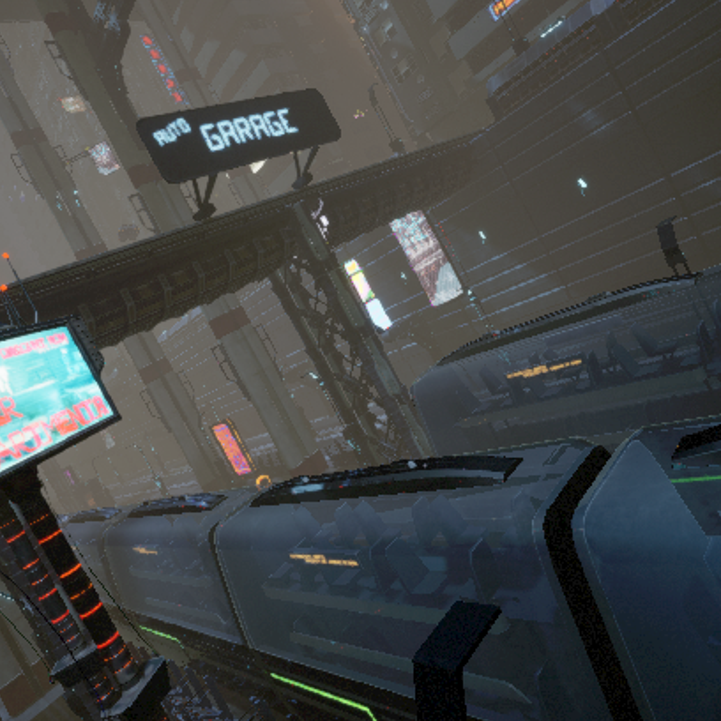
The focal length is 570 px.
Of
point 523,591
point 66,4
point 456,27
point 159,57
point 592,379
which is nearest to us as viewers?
point 523,591

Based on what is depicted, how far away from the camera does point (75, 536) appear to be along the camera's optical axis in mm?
24665

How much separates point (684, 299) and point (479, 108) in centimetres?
2181

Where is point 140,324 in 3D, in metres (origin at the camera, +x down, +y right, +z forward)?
(-1.14, -6.89, 16.75)

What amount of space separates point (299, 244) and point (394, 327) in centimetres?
1411

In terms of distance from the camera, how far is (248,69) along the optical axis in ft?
176

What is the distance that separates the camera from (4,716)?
20.1 meters

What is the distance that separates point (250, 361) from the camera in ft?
97.5

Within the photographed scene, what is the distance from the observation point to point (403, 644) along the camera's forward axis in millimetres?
11401

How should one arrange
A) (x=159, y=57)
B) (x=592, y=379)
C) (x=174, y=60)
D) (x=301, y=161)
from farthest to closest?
1. (x=159, y=57)
2. (x=301, y=161)
3. (x=174, y=60)
4. (x=592, y=379)

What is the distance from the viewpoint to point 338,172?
174 ft

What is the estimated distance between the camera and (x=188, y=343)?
56.4 meters

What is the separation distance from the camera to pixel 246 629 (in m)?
12.1

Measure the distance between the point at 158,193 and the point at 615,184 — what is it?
22.1 meters

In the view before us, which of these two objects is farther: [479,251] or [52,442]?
[479,251]

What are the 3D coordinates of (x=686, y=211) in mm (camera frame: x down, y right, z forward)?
(-6469, 13693, 26421)

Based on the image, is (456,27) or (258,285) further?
(258,285)

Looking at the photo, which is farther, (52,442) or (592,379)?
(592,379)

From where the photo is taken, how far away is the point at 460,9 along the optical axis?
122 feet

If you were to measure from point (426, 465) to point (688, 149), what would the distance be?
2318 cm

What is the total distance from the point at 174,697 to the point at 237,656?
3.78 metres

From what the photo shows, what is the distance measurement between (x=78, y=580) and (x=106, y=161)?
77.6 metres

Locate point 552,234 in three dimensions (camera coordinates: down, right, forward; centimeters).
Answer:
(-636, 928, 2974)
